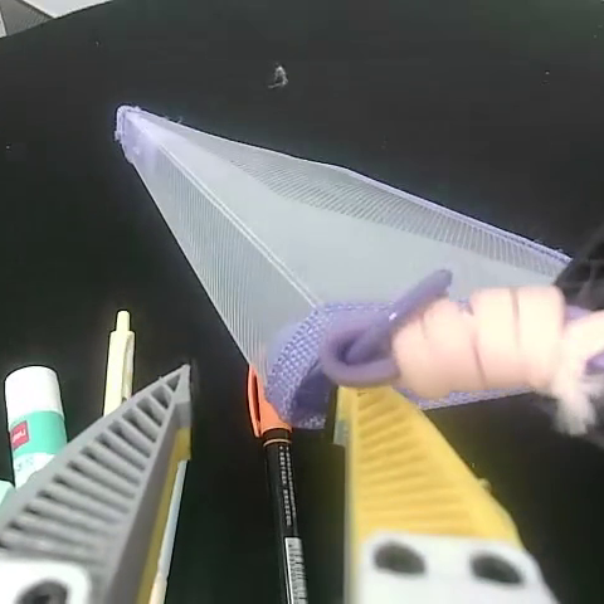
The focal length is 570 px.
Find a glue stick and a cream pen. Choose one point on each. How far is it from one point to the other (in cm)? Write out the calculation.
Glue stick: at (37, 415), depth ≈ 22.6 cm
Cream pen: at (116, 365), depth ≈ 26.0 cm
Difference across the image ≈ 2.8 cm
Depth difference = 26.0 − 22.6 = 3.4 cm
Total distance = √(difference across the image² + depth difference²) = √(2.8² + 3.4²) = 4.4 cm
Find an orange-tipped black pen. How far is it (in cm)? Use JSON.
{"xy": [278, 491], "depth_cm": 22.3}
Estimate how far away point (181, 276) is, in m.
0.31
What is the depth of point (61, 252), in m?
0.32
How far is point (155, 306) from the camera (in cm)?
29.2
